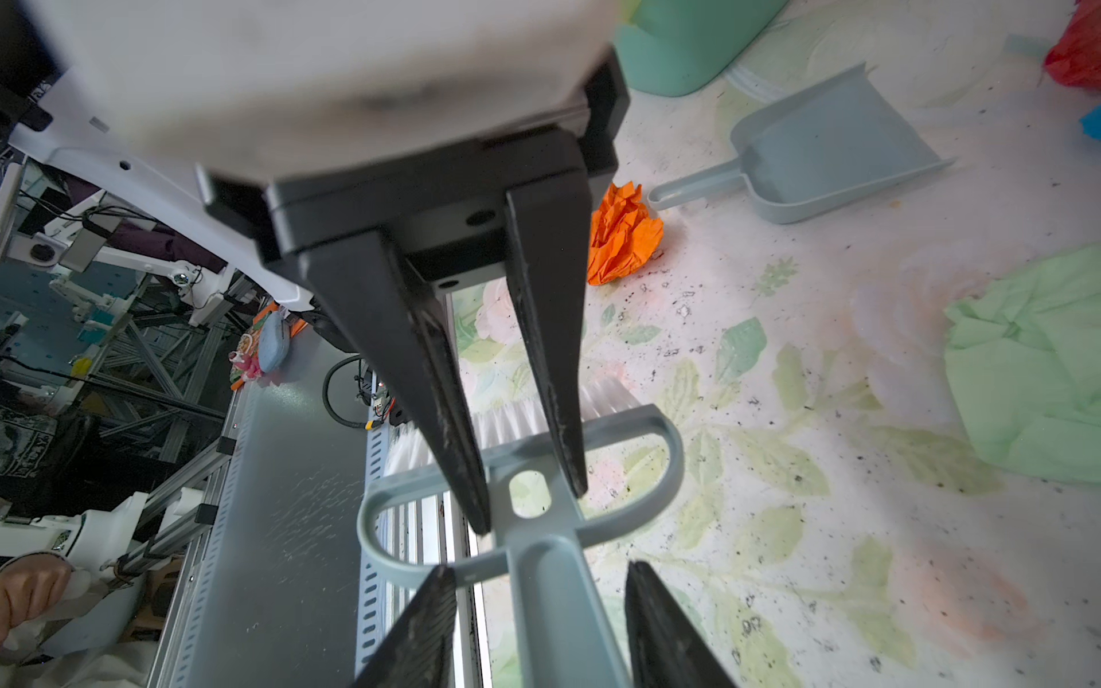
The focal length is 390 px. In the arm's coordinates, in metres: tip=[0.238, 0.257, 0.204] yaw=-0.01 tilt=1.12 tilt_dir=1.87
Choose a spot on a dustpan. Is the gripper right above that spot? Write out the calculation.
Dustpan: at (823, 147)
Where the gripper would land: (535, 584)
Gap right in the image ≈ 0.163 m
Gap up in the image ≈ 0.299 m
Image right, in the arm's axes = (cos(yaw), sin(yaw)) = (cos(-0.01), sin(-0.01)) = (1.000, -0.010)
Image up, in the arm's axes = (-sin(yaw), cos(yaw)) = (0.010, 1.000)
Move = gap right * image right + gap up * image up = 0.163 * (1.000, -0.010) + 0.299 * (0.010, 1.000) = (0.166, 0.297) m
New position = tip + move = (0.238, 0.257) + (0.166, 0.297) = (0.404, 0.554) m
Length of the move = sqrt(0.166^2 + 0.297^2) = 0.340 m
Lined up (within 0.02 m)? 0.340 >= 0.02, so no
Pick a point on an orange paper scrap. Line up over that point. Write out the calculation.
Orange paper scrap: at (628, 235)
Where the gripper would land: (535, 584)
Gap right in the image ≈ 0.000 m
Gap up in the image ≈ 0.285 m
Image right, in the arm's axes = (cos(yaw), sin(yaw)) = (cos(-0.01), sin(-0.01)) = (1.000, -0.010)
Image up, in the arm's axes = (-sin(yaw), cos(yaw)) = (0.010, 1.000)
Move = gap right * image right + gap up * image up = 0.000 * (1.000, -0.010) + 0.285 * (0.010, 1.000) = (0.003, 0.285) m
New position = tip + move = (0.238, 0.257) + (0.003, 0.285) = (0.241, 0.542) m
Length of the move = sqrt(0.003^2 + 0.285^2) = 0.285 m
Lined up already (within 0.02 m)? 0.285 >= 0.02, so no
